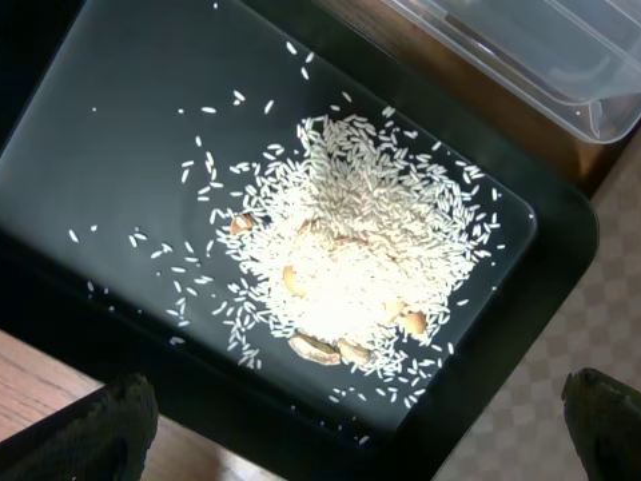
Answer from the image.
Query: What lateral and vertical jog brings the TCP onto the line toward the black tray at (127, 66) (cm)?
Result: Adjust 10.8 cm to the left and 5.7 cm up.
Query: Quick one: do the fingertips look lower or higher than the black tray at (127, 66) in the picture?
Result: The fingertips are lower in the picture.
